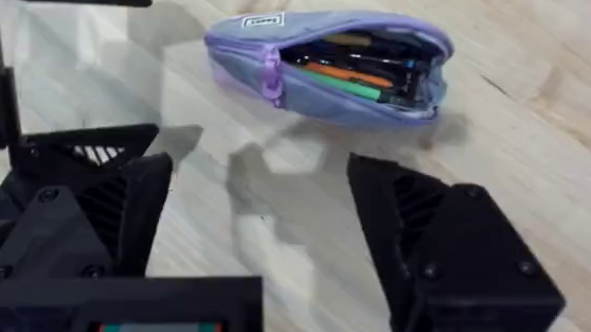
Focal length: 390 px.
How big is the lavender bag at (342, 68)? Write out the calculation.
Actual span: about 18.9 cm
Opposite edges: (225, 68), (441, 68)
Span in pixels = 441 - 225 = 216 px
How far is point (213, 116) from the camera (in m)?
0.418
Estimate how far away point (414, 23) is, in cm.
28.1
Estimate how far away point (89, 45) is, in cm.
44.0
